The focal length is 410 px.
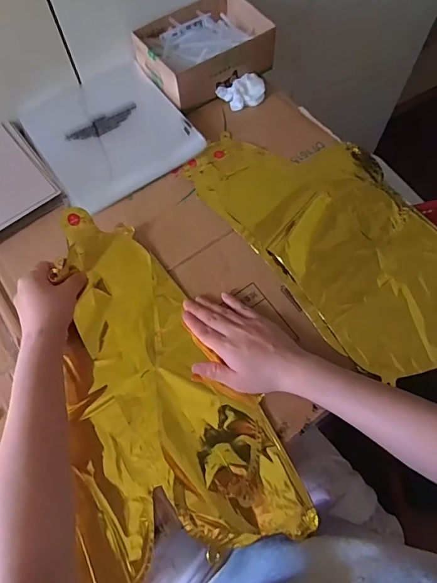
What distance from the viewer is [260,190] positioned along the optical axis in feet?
1.814

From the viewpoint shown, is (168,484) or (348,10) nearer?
(168,484)

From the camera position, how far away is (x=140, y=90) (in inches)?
25.33

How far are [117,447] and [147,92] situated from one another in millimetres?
517

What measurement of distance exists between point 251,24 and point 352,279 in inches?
17.47

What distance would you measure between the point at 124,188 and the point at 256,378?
32.9cm

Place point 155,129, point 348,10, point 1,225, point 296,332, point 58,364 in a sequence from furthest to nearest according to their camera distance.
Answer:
point 348,10
point 155,129
point 1,225
point 296,332
point 58,364

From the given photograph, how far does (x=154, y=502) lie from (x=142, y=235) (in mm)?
314

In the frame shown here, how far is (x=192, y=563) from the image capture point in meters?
0.511

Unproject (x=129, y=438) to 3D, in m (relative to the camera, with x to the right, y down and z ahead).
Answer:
(-0.096, 0.159, 0.439)

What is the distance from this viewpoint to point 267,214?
0.538 meters

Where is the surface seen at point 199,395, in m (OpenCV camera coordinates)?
(-0.021, 0.116, 0.453)

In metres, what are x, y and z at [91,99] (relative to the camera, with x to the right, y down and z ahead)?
(-0.195, -0.294, 0.624)

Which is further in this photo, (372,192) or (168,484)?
(372,192)

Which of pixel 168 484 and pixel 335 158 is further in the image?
pixel 335 158

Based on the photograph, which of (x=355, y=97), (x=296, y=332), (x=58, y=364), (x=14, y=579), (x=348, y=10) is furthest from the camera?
(x=355, y=97)

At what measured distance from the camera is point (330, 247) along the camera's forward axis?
517mm

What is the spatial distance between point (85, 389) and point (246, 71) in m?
0.527

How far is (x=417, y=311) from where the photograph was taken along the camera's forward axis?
0.495 meters

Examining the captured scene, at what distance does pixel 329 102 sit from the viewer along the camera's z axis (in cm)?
138.6

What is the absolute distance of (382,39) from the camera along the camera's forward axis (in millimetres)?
1191

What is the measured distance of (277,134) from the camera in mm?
617

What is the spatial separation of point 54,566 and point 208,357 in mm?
239
